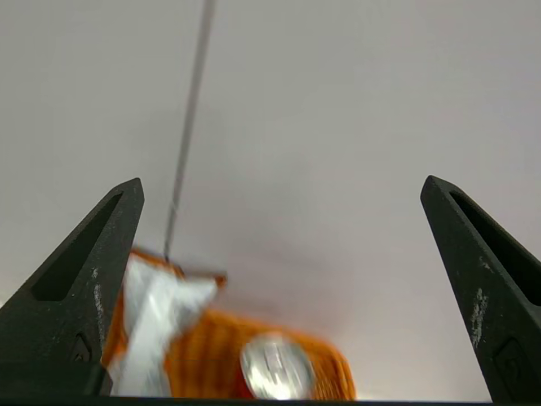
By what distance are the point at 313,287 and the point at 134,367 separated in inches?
6.84

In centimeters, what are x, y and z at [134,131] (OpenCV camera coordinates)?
(-10.6, -5.6, 28.1)

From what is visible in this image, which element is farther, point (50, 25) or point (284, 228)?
point (284, 228)

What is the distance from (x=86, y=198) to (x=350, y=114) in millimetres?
234

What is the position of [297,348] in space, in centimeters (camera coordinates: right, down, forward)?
(2.1, 11.2, 28.3)

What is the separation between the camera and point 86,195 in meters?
0.316

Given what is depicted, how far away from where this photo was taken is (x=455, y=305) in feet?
1.171

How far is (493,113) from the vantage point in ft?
0.841

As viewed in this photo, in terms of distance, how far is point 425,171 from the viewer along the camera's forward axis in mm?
282

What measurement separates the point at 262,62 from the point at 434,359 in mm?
358

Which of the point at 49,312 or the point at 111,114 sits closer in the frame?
the point at 49,312

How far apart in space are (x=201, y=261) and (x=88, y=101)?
0.170 meters

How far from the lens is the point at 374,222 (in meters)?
0.312

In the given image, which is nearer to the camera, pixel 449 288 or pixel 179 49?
pixel 179 49

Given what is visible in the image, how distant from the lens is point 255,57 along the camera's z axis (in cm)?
24.6

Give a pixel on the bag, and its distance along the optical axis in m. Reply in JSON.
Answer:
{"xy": [156, 316], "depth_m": 0.301}

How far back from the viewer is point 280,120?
269 mm

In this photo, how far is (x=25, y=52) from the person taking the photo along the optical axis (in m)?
0.253
